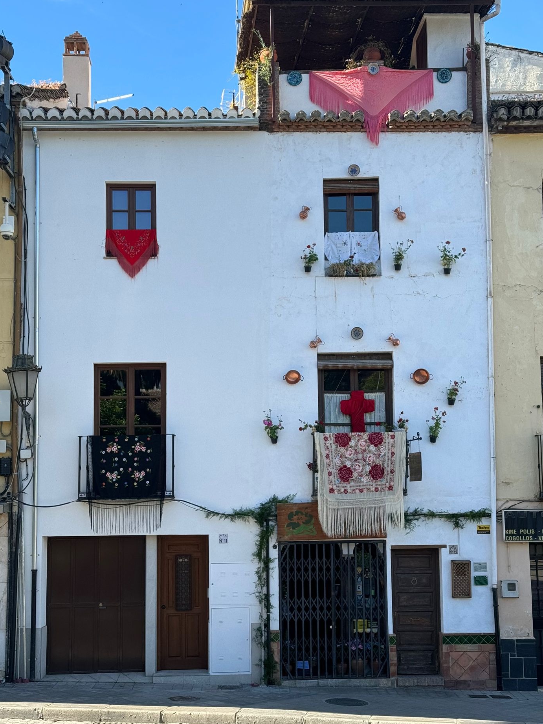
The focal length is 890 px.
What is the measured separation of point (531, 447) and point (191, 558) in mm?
5877

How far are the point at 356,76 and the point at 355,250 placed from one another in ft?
9.79

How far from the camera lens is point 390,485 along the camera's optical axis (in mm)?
14138

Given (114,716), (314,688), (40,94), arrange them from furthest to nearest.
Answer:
(40,94), (314,688), (114,716)

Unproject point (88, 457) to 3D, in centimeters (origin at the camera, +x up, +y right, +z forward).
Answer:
(-152, -291, 1420)

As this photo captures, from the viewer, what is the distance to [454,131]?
1519 cm

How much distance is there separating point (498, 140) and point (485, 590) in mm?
7515

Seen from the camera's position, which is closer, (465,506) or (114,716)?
(114,716)

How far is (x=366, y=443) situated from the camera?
46.4 ft

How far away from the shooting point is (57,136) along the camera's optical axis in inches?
587

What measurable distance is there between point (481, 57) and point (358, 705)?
34.9ft

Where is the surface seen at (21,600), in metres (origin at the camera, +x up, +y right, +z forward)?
(-3.75, -3.93, 13.98)

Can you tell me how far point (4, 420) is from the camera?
14181mm

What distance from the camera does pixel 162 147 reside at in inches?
590

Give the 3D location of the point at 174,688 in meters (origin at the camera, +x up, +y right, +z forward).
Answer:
(-4.92, -1.46, 13.36)

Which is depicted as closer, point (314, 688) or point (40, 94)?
point (314, 688)

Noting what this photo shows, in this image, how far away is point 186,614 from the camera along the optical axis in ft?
47.5

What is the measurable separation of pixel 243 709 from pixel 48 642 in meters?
4.12

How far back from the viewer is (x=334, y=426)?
48.3ft

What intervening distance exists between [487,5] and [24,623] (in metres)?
12.8

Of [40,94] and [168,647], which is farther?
[40,94]

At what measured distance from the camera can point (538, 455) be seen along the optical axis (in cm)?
1467

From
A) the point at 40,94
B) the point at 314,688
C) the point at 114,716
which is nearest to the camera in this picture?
the point at 114,716
